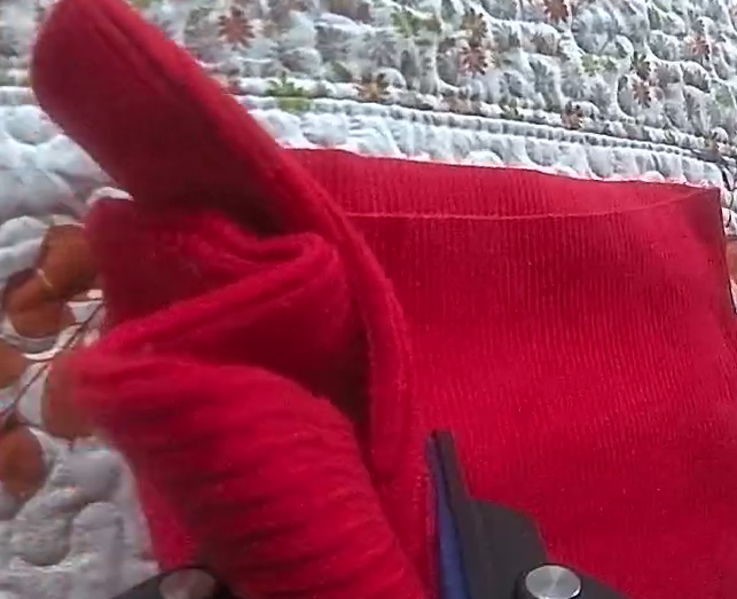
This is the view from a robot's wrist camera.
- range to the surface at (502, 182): 27.3 centimeters
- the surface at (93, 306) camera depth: 20.6 centimeters
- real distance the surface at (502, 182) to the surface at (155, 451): 21.9 centimeters
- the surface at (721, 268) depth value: 32.7 centimeters
